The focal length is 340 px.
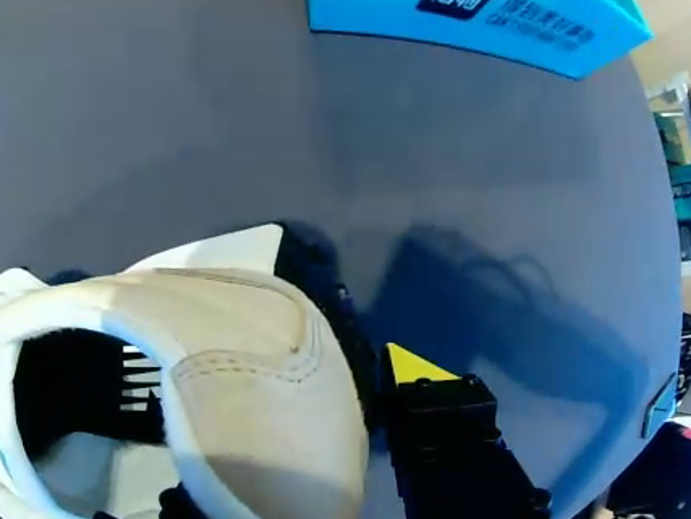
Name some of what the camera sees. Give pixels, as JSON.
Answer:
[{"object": "shoe", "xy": [222, 375]}]

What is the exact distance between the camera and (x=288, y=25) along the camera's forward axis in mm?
231

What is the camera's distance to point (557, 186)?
0.999ft

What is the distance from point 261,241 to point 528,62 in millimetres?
366

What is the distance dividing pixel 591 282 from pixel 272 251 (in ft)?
1.211

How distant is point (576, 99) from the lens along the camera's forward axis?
1.083 feet

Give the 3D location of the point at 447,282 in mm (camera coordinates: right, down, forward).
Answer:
(80, 19, 261)

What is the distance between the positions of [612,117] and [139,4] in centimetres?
60.4

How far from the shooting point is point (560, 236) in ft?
0.993

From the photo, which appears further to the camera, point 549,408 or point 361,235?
point 549,408

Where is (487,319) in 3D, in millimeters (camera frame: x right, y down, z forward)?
(121, 54, 272)

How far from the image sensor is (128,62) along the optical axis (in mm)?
194

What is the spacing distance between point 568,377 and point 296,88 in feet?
1.299

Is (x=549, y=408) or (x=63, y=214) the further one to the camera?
(x=549, y=408)

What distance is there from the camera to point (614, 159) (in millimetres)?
348

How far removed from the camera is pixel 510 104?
291 mm

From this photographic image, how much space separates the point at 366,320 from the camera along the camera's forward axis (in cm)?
24.2

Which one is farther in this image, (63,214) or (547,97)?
(547,97)
